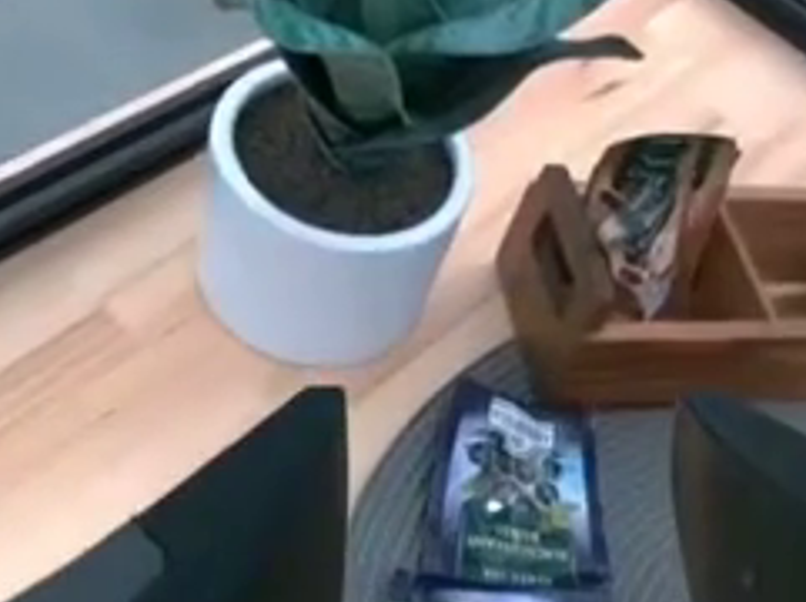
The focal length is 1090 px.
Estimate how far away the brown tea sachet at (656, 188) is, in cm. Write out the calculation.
Actual size ≈ 6.3 cm
Edge pixels: (619, 288), (676, 134)
Apparent size = √((676 − 619)² + (288 − 134)²) = 164 px
Distance = focal length × actual size / apparent size = 1090 × 6.3 / 164 = 41.9 cm
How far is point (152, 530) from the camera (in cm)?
7.4
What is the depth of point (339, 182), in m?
0.38
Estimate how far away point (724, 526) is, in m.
0.09
